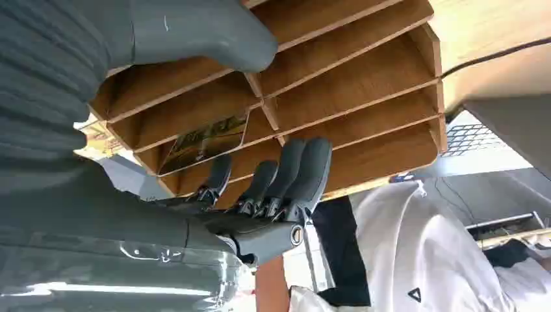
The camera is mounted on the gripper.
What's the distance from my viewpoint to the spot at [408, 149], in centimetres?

20.9 centimetres

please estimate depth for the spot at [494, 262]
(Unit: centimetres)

71.8 centimetres

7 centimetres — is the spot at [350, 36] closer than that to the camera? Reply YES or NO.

NO

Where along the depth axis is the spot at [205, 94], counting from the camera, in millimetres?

199 millimetres

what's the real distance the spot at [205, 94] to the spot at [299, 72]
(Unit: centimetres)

7.1 centimetres

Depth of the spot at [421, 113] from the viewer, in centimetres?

18.4 centimetres

